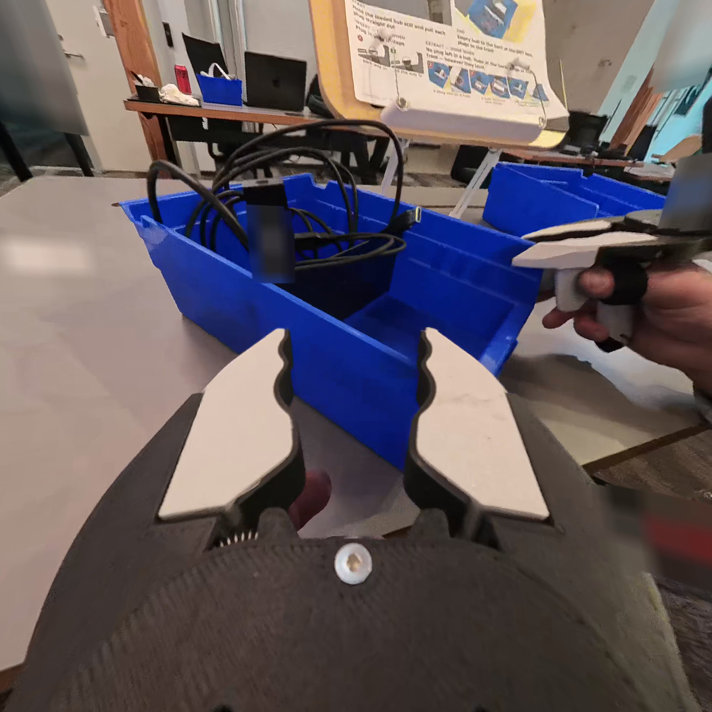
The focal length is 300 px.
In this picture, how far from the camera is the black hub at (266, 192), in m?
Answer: 0.224 metres
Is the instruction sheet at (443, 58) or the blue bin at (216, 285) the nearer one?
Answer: the blue bin
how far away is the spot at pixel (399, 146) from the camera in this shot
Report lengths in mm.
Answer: 275 millimetres
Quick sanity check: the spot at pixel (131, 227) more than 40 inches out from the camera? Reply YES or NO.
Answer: NO
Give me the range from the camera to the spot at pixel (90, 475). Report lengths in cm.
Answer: 18.0 centimetres
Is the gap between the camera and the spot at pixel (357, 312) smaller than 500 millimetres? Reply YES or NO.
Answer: YES
